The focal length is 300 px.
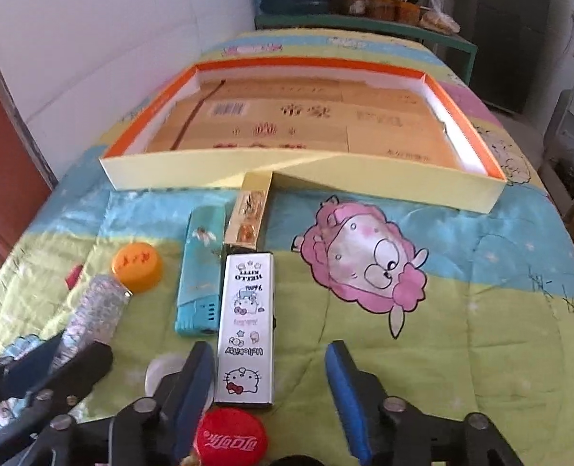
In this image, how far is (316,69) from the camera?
331 mm

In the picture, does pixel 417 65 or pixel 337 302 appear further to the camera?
pixel 417 65

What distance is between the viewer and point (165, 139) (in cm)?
25.3

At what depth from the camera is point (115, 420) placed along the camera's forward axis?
0.191ft

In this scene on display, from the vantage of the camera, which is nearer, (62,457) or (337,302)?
(62,457)

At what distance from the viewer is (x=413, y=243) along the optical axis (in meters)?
0.166

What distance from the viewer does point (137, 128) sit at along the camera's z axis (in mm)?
233

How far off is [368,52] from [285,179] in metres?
0.454

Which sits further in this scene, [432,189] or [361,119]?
[361,119]

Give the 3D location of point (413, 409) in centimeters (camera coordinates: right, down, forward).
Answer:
(3.7, 4.8, 6.6)

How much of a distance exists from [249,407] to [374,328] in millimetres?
70

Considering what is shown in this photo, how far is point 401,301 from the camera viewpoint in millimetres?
143

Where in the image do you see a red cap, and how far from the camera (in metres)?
[232, 439], 0.092 metres

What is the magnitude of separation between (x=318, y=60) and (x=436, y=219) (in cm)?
25.7

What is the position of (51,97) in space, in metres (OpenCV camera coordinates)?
(-0.239, -0.154, 0.210)

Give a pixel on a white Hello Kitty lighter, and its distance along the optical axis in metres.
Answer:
[247, 326], 0.126 metres

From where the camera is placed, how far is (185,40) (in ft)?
1.489

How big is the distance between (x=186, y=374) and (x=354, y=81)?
14.46 inches

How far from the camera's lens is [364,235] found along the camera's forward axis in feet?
0.557
